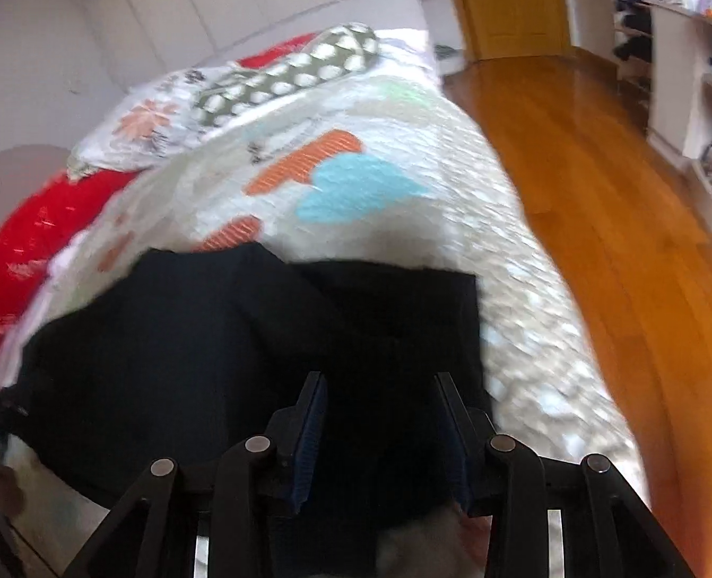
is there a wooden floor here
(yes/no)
yes
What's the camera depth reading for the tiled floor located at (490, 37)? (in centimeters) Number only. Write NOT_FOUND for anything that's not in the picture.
NOT_FOUND
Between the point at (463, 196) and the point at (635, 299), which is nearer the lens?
point at (463, 196)
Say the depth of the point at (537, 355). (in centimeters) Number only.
15.2
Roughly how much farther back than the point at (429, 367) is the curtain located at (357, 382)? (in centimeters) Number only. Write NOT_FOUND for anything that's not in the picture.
NOT_FOUND
